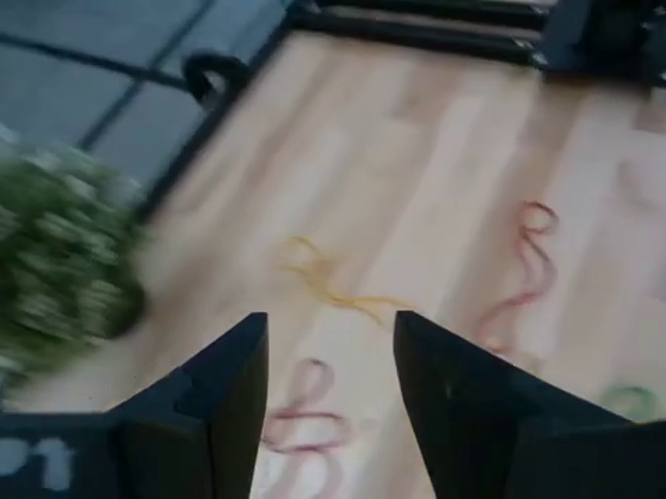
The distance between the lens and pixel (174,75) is 80 inches.
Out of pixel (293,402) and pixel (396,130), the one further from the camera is pixel (396,130).
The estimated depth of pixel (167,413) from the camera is 2 inches.
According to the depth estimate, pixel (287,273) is 17 inches from the camera.
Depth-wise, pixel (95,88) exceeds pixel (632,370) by 70 inches.
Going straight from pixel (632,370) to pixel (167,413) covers 14 inches.
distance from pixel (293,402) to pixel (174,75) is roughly 80 inches
